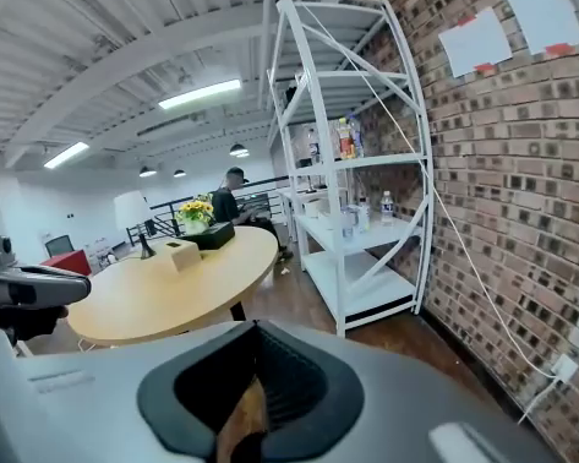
depth check: the spot at (123,267) vs the spot at (136,312), which is farther The spot at (123,267).
Depth of the spot at (353,213) from the viewer? 93.5 cm.
Which has more distance from the camera: the spot at (126,113) or the spot at (100,194)? The spot at (100,194).
The spot at (112,310) — depth? 36.9 cm.
Range to the spot at (408,294)? 102.9 cm.
Report the point-to-point distance between the spot at (100,194) and the spot at (112,310). 504.0 cm.
How far apart, point to point, are the spot at (136,312) and the spot at (123,267)? 50.8 cm.
